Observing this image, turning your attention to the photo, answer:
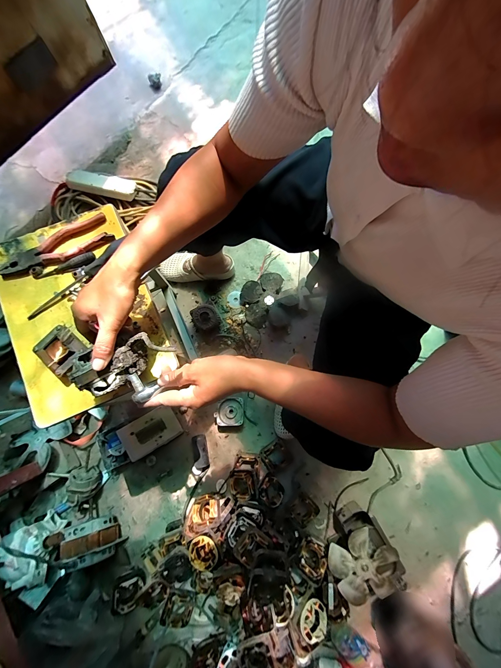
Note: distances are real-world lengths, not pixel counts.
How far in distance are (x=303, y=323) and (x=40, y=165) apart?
1.185 meters

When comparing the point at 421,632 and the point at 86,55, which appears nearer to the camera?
the point at 421,632

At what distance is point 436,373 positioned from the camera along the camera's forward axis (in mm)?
250

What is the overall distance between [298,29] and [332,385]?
332 millimetres

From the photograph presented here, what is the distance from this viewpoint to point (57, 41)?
2.432ft

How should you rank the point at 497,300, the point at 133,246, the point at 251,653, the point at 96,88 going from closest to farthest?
1. the point at 497,300
2. the point at 133,246
3. the point at 251,653
4. the point at 96,88

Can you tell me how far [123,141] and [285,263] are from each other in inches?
32.37

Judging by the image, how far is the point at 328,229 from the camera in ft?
1.549

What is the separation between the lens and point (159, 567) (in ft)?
2.182

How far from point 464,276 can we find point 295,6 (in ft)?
0.770

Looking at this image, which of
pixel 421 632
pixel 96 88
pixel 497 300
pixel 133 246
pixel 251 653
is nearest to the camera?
pixel 497 300

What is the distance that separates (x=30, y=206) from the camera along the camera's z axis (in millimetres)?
981

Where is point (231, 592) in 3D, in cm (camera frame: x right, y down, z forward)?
(-4.5, 63.3, 63.1)

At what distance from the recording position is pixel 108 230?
465 mm

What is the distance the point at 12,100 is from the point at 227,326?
35.64 inches

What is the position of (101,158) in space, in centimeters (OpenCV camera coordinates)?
(-58.5, -69.2, 101.6)

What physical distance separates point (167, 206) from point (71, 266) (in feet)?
0.773

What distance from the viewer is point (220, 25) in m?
1.107

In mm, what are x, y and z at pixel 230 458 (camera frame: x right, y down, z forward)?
(-63, 396, 824)

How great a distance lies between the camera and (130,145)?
3.252 ft

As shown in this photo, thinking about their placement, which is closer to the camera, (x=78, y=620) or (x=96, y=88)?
(x=78, y=620)

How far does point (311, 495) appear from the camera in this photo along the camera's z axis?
0.790 meters

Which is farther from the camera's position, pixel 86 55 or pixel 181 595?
pixel 86 55
